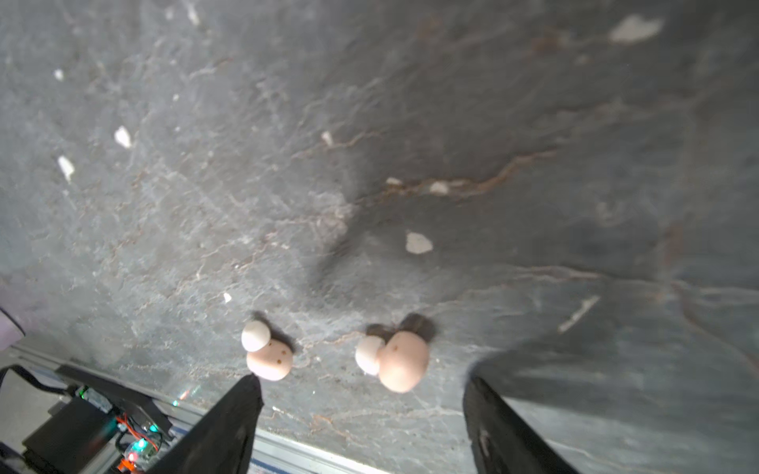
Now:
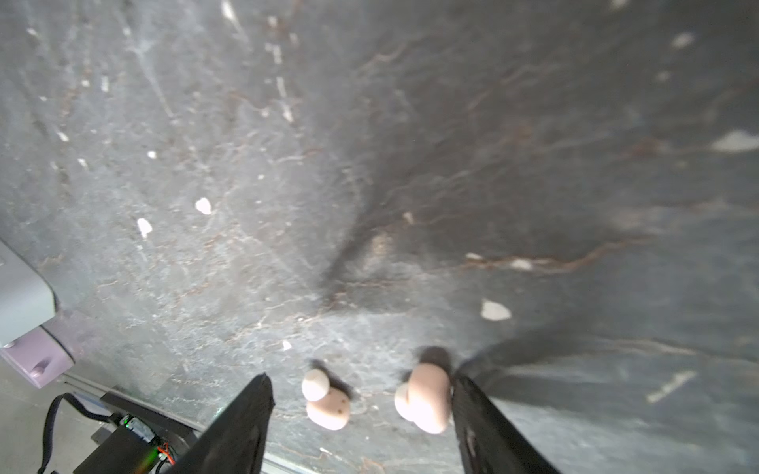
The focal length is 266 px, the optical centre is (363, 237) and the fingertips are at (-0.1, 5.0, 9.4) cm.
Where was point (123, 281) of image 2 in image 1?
[56, 235]
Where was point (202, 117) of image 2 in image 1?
[104, 23]
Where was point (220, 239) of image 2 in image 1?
[145, 177]
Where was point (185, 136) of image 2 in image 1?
[90, 48]
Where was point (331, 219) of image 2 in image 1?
[252, 146]
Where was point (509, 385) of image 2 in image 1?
[436, 324]
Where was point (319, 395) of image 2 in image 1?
[257, 345]
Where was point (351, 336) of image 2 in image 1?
[286, 282]
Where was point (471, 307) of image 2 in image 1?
[395, 241]
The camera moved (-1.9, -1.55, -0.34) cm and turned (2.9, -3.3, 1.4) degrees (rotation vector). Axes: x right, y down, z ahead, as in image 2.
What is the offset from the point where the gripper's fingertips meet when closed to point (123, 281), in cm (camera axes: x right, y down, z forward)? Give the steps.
Same point in image 1: (56, 235)
Lens distortion: small
With the camera's turn undone = (56, 235) rotated by (-2.9, 3.3, -1.4) degrees = (89, 255)
Shift in x = 89 - 123 = -34 px
Pixels from centre = 89 - 363 = -274 px
Depth = (focal length · move right - pixels from centre · move ahead) / shift = (266 · (-1.9) - (-274) · (-0.34)) / (-34) = (-505.4 - 93.16) / (-34) = -598.56 / (-34) = 17.6 cm
Right of the camera ≈ -15.8 cm
Down from the camera ≈ 2.7 cm
Offset = (right, down, depth) - fingertips = (-15.8, 2.7, 17.6) - (-0.1, 5.0, 9.4) = (-15.7, -2.3, 8.2) cm
Would the fingertips close on that exact spot? no
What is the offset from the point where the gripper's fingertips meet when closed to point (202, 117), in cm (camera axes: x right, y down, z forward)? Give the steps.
Same point in image 1: (104, 23)
Lens distortion: small
With the camera's turn undone = (104, 23) rotated by (-2.9, 3.3, -1.4) degrees = (136, 60)
Shift in x = 136 - 202 = -66 px
Pixels from centre = 136 - 363 = -227 px
Depth = (focal length · move right - pixels from centre · move ahead) / shift = (266 · (-1.9) - (-227) · (-0.34)) / (-66) = (-505.4 - 77.18) / (-66) = -582.58 / (-66) = 8.8 cm
Right of the camera ≈ -5.3 cm
Down from the camera ≈ -3.8 cm
Offset = (right, down, depth) - fingertips = (-5.3, -3.8, 8.8) - (-0.1, 5.0, 9.4) = (-5.2, -8.8, -0.6) cm
Would the fingertips close on that exact spot? no
